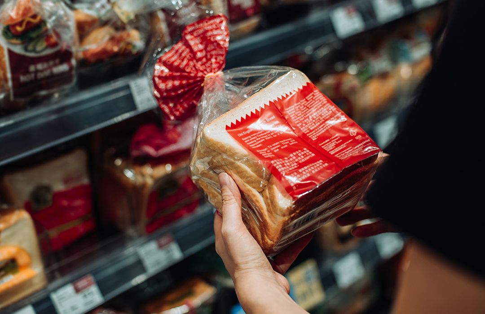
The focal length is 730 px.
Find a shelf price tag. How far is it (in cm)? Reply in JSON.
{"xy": [159, 254], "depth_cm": 104.0}
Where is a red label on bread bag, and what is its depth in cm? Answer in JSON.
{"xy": [303, 139], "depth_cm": 77.6}
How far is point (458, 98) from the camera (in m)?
0.61
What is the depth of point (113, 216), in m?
1.12
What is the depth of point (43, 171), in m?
1.00
